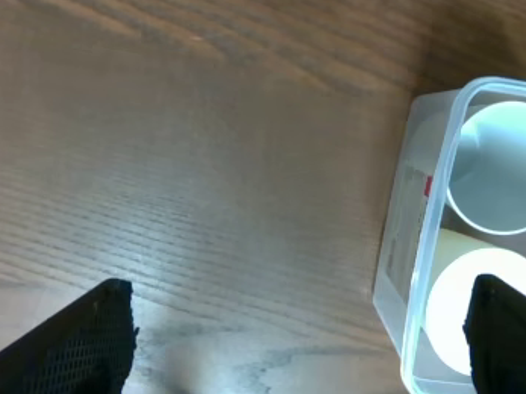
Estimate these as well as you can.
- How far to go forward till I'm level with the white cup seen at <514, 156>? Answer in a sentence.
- The forward distance from the fingertips along the tool axis to the white cup seen at <514, 156> is 8.3 inches.
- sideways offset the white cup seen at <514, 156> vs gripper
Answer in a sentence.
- Lining my fingers up with the white cup seen at <514, 156> takes a sideways move of 5.8 inches right.
